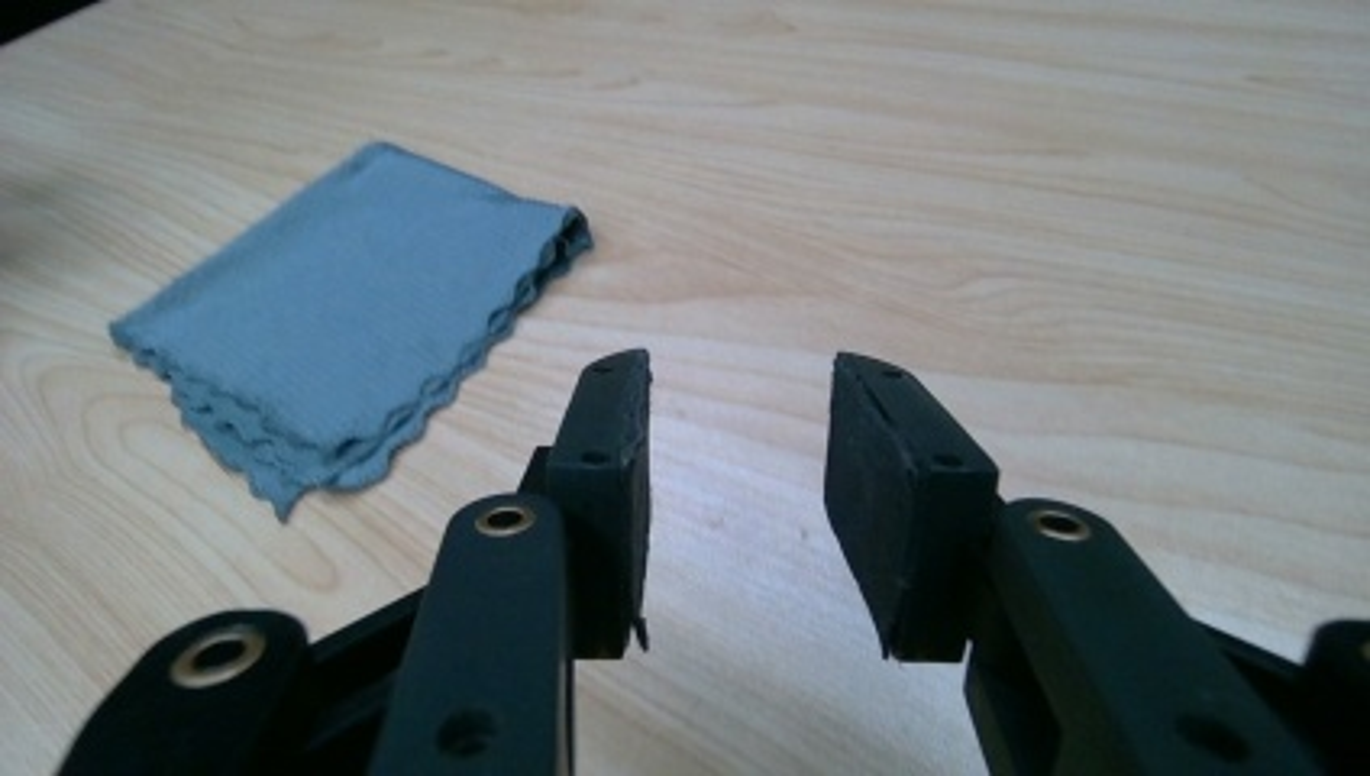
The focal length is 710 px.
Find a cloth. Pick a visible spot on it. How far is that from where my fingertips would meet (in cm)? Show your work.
Where the fingertips would meet: at (739, 428), depth ~ 11.2 cm
Cloth: at (315, 337), depth ~ 22.0 cm
Ahead = object depth - fingertip depth = 22.0 - 11.2 = 10.8 cm
Right of the fingertips ~ -12.5 cm
Down from the fingertips ~ -2.2 cm
Straight-line distance = sqrt(ahead**2 + right**2 + down**2) = sqrt(10.8**2 + (-12.5)**2 + (-2.2)**2) = 16.7 cm
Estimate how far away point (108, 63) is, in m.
0.41
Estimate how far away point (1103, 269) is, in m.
0.20
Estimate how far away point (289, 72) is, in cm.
36.7
